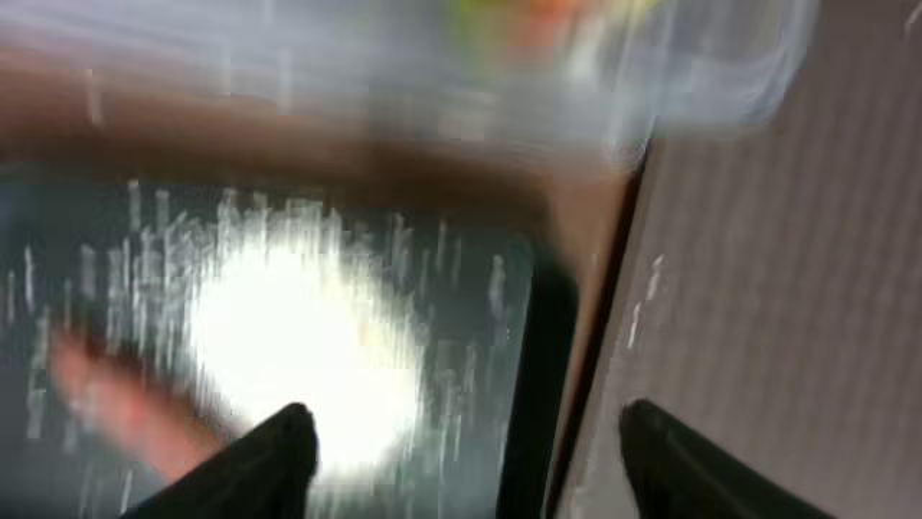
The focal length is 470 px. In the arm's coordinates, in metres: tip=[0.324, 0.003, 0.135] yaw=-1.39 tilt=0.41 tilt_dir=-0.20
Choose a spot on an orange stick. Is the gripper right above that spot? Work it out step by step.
Orange stick: pixel (124, 411)
Where the gripper would land: (416, 305)
Error right in the image ≈ -0.132 m
Error up in the image ≈ -0.046 m
Image right, in the arm's axes = (cos(yaw), sin(yaw)) = (cos(-1.39), sin(-1.39)) = (0.180, -0.984)
Image up, in the arm's axes = (-sin(yaw), cos(yaw)) = (0.984, 0.180)
Move = error right × image right + error up × image up = -0.132 × (0.180, -0.984) + (-0.046) × (0.984, 0.180) = (-0.069, 0.122) m
New position = tip + move = (0.324, 0.003) + (-0.069, 0.122) = (0.255, 0.125) m
Distance to move = √((-0.069)² + 0.122²) = 0.140 m
Lined up (within 0.02 m)? 0.140 ≥ 0.02, so no
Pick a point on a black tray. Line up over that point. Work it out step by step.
Black tray: pixel (545, 359)
Where the gripper would land: (416, 305)
Error right in the image ≈ 0.068 m
Error up in the image ≈ -0.030 m
Image right, in the arm's axes = (cos(yaw), sin(yaw)) = (cos(-1.39), sin(-1.39)) = (0.180, -0.984)
Image up, in the arm's axes = (-sin(yaw), cos(yaw)) = (0.984, 0.180)
Move = error right × image right + error up × image up = 0.068 × (0.180, -0.984) + (-0.030) × (0.984, 0.180) = (-0.017, -0.072) m
New position = tip + move = (0.324, 0.003) + (-0.017, -0.072) = (0.307, -0.069) m
Distance to move = √((-0.017)² + (-0.072)²) = 0.074 m
Lined up before moving (within 0.02 m)? 0.074 ≥ 0.02, so no
